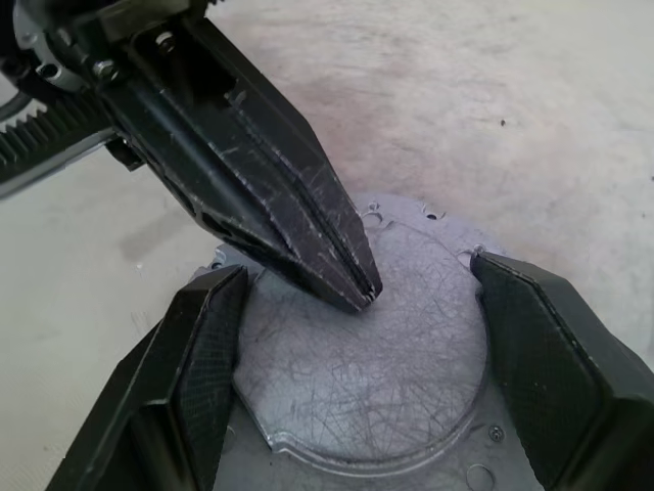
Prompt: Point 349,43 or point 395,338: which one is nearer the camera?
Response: That's point 395,338.

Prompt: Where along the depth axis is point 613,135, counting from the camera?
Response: 17.1 centimeters, roughly.

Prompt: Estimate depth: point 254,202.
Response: Its depth is about 8.3 centimeters.

